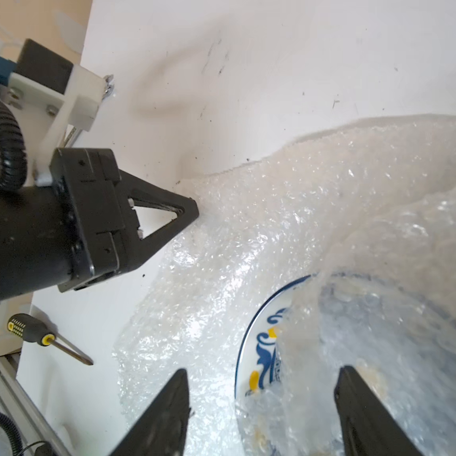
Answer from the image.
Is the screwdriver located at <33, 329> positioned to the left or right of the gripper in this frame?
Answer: left
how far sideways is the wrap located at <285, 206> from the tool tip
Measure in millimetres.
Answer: right 20 millimetres
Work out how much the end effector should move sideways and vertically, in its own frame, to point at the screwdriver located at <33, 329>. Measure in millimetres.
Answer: left 314 millimetres, down 188 millimetres
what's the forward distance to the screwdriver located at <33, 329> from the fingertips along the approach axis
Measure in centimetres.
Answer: roughly 21.1 centimetres
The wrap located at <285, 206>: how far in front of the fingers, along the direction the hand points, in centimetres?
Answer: roughly 12.8 centimetres
